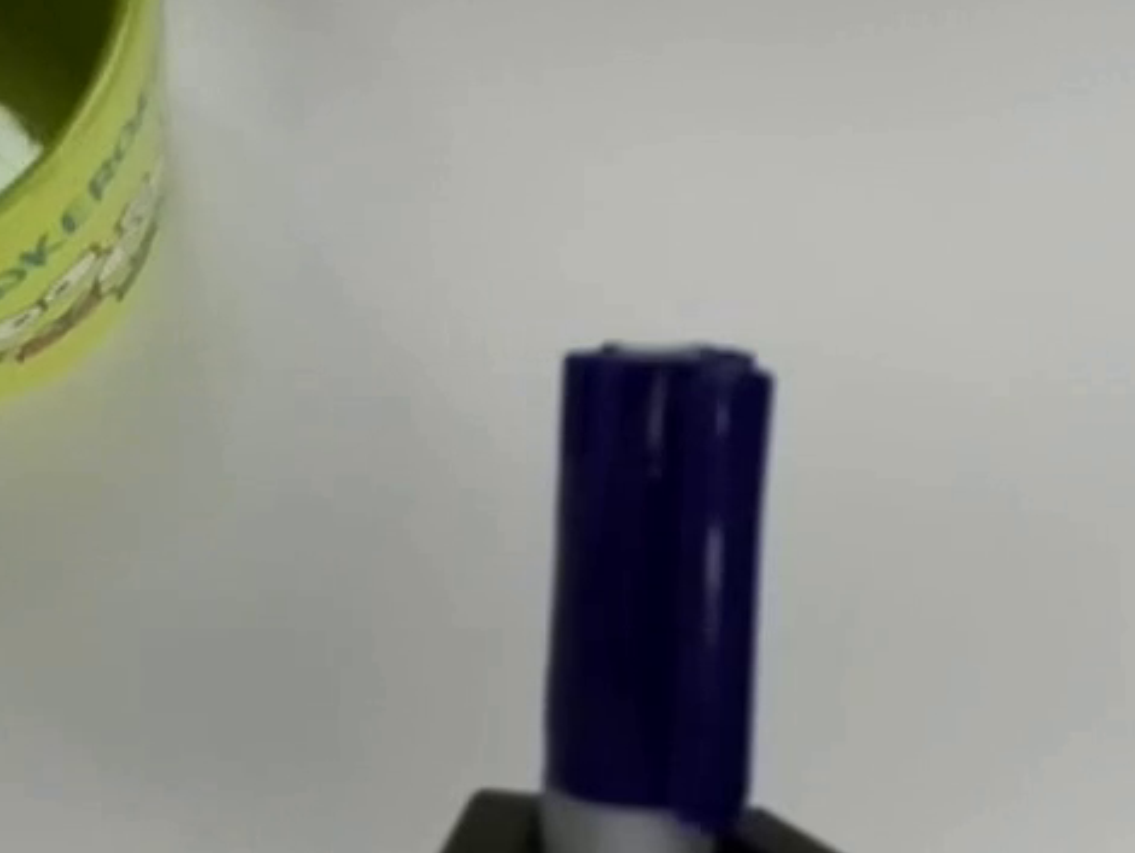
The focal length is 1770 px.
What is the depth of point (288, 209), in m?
0.301
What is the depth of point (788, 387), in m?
0.305
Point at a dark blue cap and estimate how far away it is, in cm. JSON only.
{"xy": [665, 404], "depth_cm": 15.1}
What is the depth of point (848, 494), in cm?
30.6
